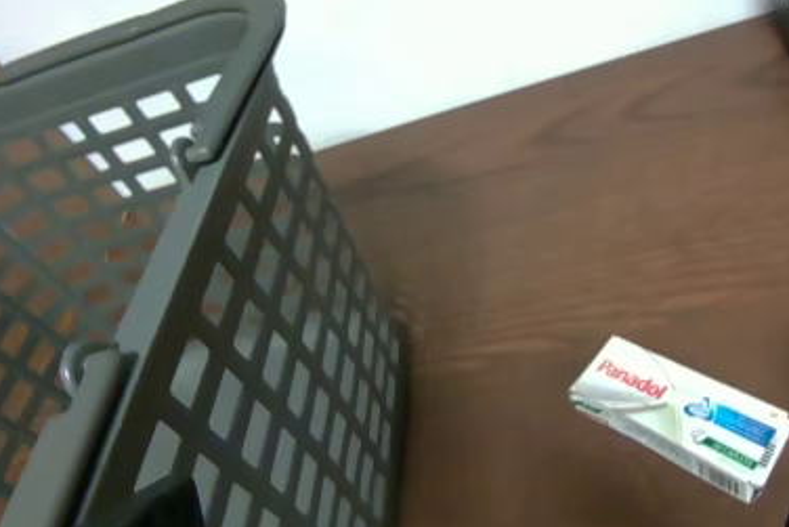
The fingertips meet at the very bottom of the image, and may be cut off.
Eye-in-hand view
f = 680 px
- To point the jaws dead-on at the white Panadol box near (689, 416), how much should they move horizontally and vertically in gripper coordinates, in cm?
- 11.0 cm right, 17.3 cm down
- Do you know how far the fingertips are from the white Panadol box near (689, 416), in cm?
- 31.7 cm
